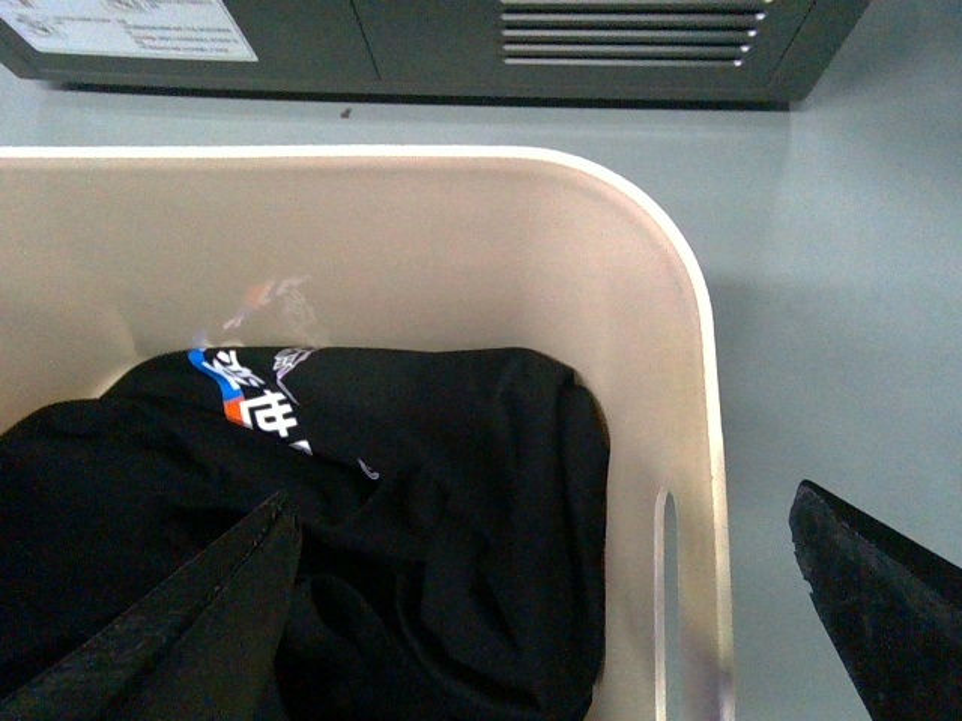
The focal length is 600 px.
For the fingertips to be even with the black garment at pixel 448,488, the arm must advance 14.2cm.
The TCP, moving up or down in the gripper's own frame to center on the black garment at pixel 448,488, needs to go 12.3cm down.
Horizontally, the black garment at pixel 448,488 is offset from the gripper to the left.
